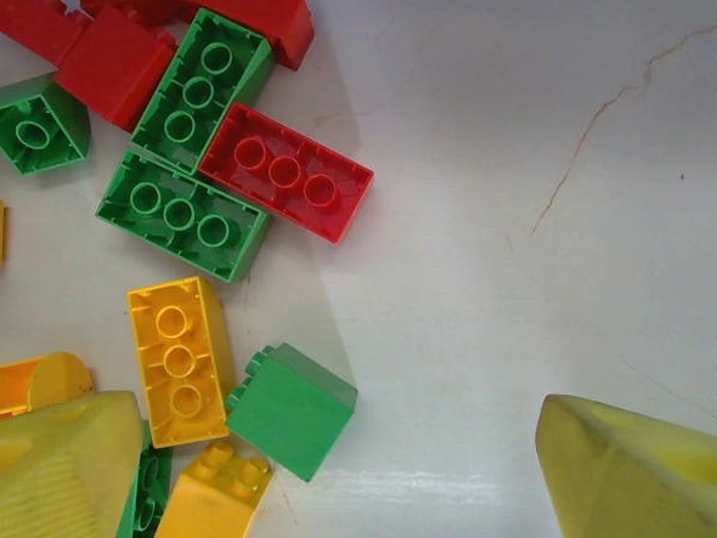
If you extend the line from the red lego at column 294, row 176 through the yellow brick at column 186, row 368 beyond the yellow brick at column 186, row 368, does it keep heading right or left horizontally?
Left

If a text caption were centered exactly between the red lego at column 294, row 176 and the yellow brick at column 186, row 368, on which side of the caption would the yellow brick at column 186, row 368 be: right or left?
Left

